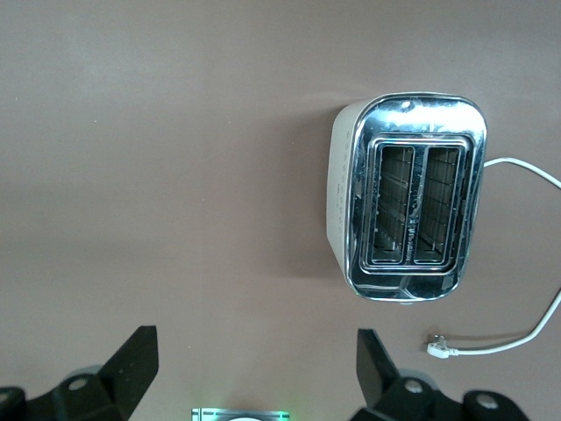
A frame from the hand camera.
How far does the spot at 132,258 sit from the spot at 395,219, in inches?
~17.2 inches
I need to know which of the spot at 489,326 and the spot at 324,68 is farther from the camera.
the spot at 489,326
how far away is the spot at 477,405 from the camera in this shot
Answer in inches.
~3.7 inches
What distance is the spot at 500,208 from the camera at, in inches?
~22.9 inches
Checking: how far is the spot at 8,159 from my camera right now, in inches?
~21.1 inches
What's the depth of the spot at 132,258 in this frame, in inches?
~23.0 inches
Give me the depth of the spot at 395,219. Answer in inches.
~17.2 inches
